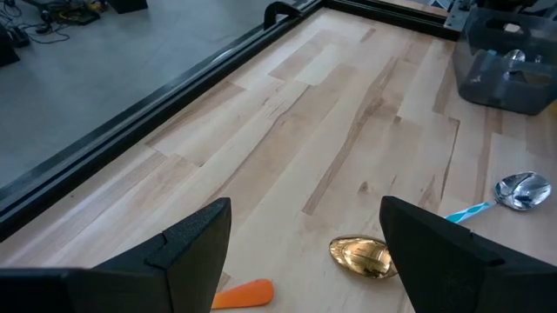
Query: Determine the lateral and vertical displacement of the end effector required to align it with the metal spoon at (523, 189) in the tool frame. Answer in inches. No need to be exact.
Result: 10 in to the right / 3 in down
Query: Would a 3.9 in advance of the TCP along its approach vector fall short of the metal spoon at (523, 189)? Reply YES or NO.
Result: YES
